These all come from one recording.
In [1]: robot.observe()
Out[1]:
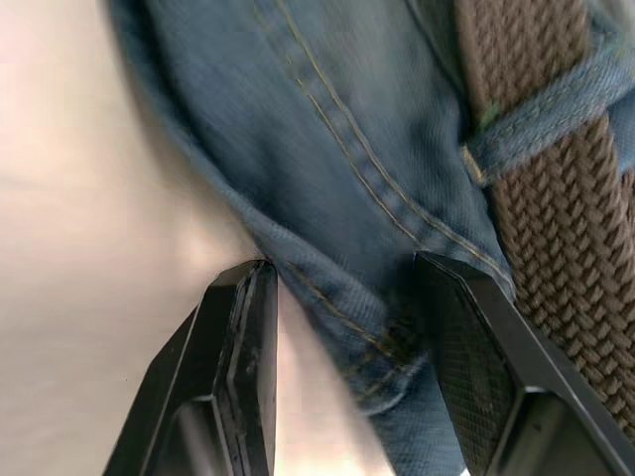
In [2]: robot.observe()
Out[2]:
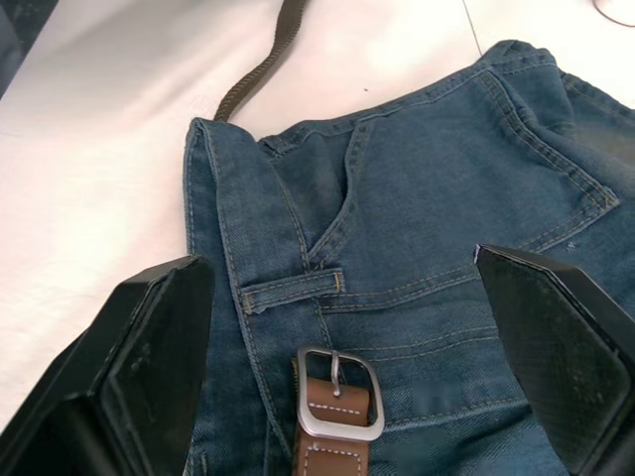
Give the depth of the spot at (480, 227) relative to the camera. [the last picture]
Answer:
25.8 cm
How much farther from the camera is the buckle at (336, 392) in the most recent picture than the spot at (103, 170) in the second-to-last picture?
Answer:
8.6 cm
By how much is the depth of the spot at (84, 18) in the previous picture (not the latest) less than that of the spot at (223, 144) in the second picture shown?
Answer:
14.6 cm
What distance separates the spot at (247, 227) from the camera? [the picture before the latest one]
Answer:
9.3 cm
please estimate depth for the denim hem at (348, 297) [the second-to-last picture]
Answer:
8.8 cm
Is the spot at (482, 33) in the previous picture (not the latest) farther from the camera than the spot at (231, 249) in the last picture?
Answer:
no
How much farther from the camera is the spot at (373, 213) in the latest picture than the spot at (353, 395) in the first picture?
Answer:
15.7 cm
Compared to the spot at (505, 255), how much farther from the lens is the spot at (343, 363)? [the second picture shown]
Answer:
10.2 cm
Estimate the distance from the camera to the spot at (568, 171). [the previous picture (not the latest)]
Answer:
10.6 cm
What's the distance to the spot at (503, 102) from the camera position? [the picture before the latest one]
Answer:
11.4 cm
